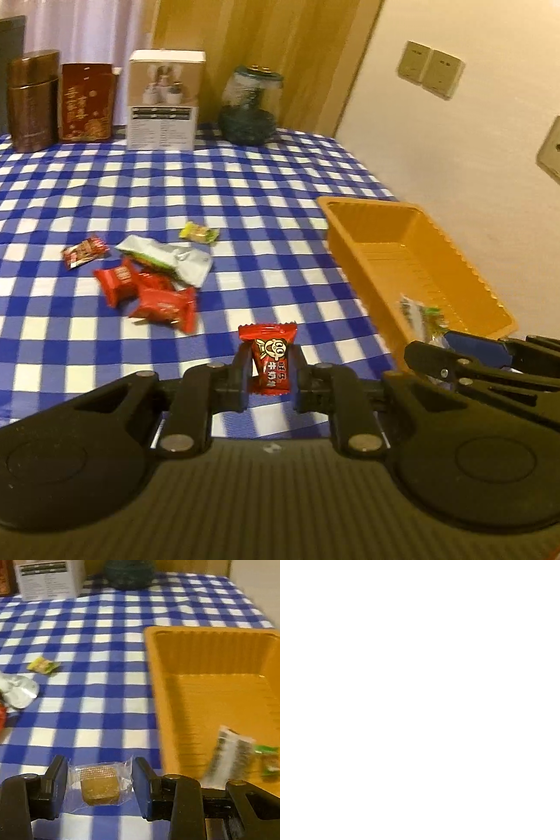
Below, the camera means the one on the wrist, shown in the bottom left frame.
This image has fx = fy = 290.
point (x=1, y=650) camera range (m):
0.474
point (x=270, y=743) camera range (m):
0.339
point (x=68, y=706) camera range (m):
0.378
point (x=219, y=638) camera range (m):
0.408
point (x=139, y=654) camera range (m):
0.470
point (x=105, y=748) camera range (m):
0.329
